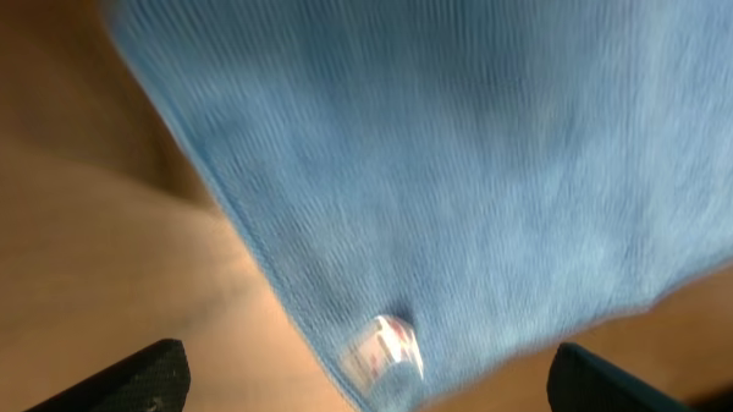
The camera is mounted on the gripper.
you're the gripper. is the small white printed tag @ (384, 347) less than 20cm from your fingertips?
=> yes
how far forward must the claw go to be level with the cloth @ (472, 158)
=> around 5.6cm
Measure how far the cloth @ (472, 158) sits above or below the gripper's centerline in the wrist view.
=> up by 3.3cm
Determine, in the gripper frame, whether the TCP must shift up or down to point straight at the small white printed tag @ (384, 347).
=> down
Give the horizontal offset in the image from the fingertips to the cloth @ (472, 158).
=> right by 3.6cm
